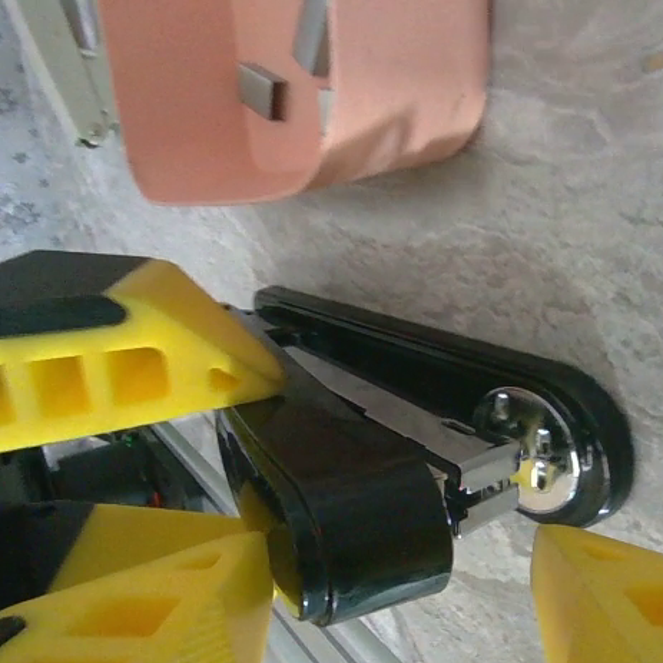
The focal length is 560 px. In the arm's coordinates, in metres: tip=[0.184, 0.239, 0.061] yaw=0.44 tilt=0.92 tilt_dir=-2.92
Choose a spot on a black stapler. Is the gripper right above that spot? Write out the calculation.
Black stapler: pixel (424, 430)
Spot straight below the gripper: (403, 556)
Error right in the image ≈ -0.020 m (measured in the arm's xy plane; from this camera angle, the point appears right of the landing spot)
Error up in the image ≈ 0.009 m
Image right, in the arm's axes = (cos(yaw), sin(yaw)) = (cos(0.44), sin(0.44)) = (0.905, 0.426)
Image up, in the arm's axes = (-sin(yaw), cos(yaw)) = (-0.426, 0.905)
Move = error right × image right + error up × image up = -0.020 × (0.905, 0.426) + 0.009 × (-0.426, 0.905) = (-0.022, 0.000) m
Target = tip + move = (0.184, 0.239) + (-0.022, 0.000) = (0.162, 0.239) m
Distance to move = √((-0.022)² + 0.000²) = 0.022 m
Lined up (within 0.02 m)? 0.022 ≥ 0.02, so no
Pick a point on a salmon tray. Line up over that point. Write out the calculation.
Salmon tray: pixel (410, 86)
Spot straight below the gripper: (403, 556)
Error right in the image ≈ -0.019 m
Error up in the image ≈ 0.076 m
Image right, in the arm's axes = (cos(yaw), sin(yaw)) = (cos(0.44), sin(0.44)) = (0.905, 0.426)
Image up, in the arm's axes = (-sin(yaw), cos(yaw)) = (-0.426, 0.905)
Move = error right × image right + error up × image up = -0.019 × (0.905, 0.426) + 0.076 × (-0.426, 0.905) = (-0.050, 0.061) m
Target = tip + move = (0.184, 0.239) + (-0.050, 0.061) = (0.134, 0.300) m
Distance to move = √((-0.050)² + 0.061²) = 0.079 m
Already lined up (within 0.02 m)? 0.079 ≥ 0.02, so no
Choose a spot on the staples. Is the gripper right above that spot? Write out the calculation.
Staples: pixel (264, 89)
Spot straight below the gripper: (403, 556)
Error right in the image ≈ -0.114 m
Error up in the image ≈ 0.091 m
Image right, in the arm's axes = (cos(yaw), sin(yaw)) = (cos(0.44), sin(0.44)) = (0.905, 0.426)
Image up, in the arm's axes = (-sin(yaw), cos(yaw)) = (-0.426, 0.905)
Move = error right × image right + error up × image up = -0.114 × (0.905, 0.426) + 0.091 × (-0.426, 0.905) = (-0.142, 0.034) m
Target = tip + move = (0.184, 0.239) + (-0.142, 0.034) = (0.042, 0.273) m
Distance to move = √((-0.142)² + 0.034²) = 0.146 m
Lined up (within 0.02 m)? 0.146 ≥ 0.02, so no
